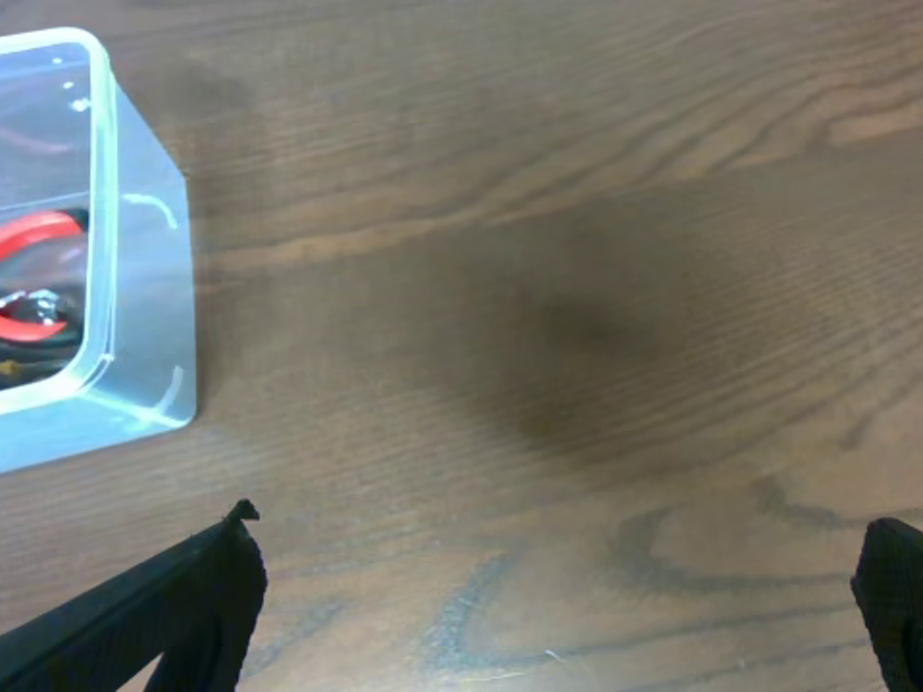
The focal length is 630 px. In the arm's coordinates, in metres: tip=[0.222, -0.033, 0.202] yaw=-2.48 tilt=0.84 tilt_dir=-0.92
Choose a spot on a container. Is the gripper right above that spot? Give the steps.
Container: at (56, 150)
Spot straight below the gripper: (552, 602)
Gap right in the picture ≈ -0.269 m
Gap up in the picture ≈ 0.221 m
Picture right, in the arm's axes = (cos(yaw), sin(yaw)) = (cos(-2.48), sin(-2.48)) = (-0.789, -0.614)
Picture up, in the arm's axes = (-sin(yaw), cos(yaw)) = (0.614, -0.789)
Move = gap right × picture right + gap up × picture up = -0.269 × (-0.789, -0.614) + 0.221 × (0.614, -0.789) = (0.348, -0.009) m
New position = tip + move = (0.222, -0.033) + (0.348, -0.009) = (0.570, -0.042) m
Length of the move = √(0.348² + (-0.009)²) = 0.348 m
Lined up (within 0.02 m)? 0.348 ≥ 0.02, so no
